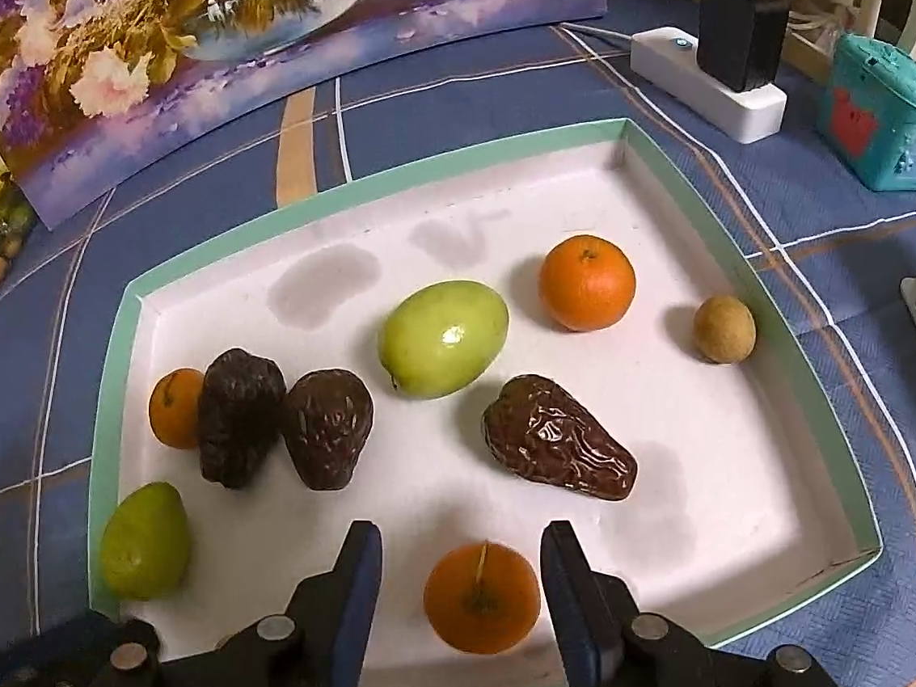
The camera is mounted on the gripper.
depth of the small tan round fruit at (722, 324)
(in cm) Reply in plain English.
Seen from the camera, the small tan round fruit at (722, 324) lies at a depth of 16.5 centimeters.
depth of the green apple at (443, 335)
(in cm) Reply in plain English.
Seen from the camera, the green apple at (443, 335) lies at a depth of 16.9 centimeters.
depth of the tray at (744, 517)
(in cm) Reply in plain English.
Seen from the camera, the tray at (744, 517) lies at a depth of 15.4 centimeters.
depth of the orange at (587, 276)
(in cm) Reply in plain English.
Seen from the camera, the orange at (587, 276) lies at a depth of 17.3 centimeters.
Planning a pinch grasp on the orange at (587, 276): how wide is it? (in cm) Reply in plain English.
Edge to edge, the orange at (587, 276) spans 3.7 centimeters.
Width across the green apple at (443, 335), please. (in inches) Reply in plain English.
A gripper closing on the green apple at (443, 335) needs an opening of about 1.9 inches.
